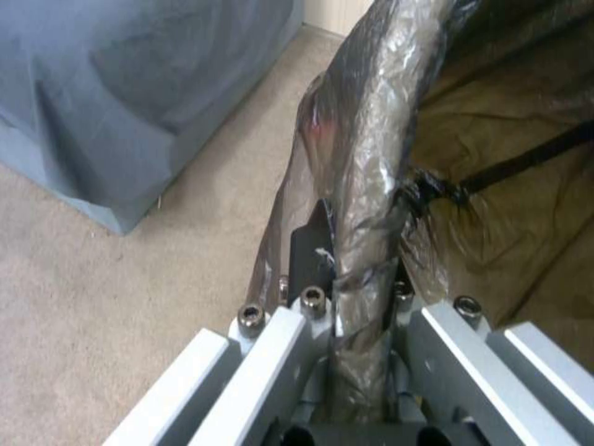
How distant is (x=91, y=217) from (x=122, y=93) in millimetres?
266

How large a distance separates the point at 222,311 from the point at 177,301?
7.7 centimetres

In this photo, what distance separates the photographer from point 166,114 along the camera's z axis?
1.568 ft

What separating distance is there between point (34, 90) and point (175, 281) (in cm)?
27.7

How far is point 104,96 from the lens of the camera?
0.370 metres

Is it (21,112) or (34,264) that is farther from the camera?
(34,264)

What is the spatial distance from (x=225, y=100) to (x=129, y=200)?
1.011 ft

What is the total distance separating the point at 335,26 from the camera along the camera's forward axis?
0.968 metres

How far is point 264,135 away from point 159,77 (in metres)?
0.305

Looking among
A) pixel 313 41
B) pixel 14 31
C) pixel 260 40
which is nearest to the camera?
pixel 14 31

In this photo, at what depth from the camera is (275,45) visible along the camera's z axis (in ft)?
2.598

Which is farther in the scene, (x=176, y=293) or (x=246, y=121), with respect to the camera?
(x=246, y=121)

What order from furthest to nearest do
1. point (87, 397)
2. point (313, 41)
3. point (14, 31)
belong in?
point (313, 41)
point (87, 397)
point (14, 31)

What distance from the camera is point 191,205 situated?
0.610 metres

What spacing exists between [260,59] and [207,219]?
319 millimetres

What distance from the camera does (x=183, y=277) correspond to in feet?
1.744

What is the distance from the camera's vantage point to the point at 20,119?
39.4 centimetres

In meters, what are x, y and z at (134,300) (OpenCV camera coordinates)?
(-0.272, 0.093, 0.505)

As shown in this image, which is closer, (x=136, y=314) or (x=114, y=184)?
(x=114, y=184)

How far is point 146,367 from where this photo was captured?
455 mm

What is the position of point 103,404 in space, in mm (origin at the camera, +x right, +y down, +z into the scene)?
(-274, 188, 424)

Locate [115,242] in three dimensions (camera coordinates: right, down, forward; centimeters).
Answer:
(-33.5, 2.2, 55.6)

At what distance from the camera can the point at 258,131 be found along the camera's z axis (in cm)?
73.5
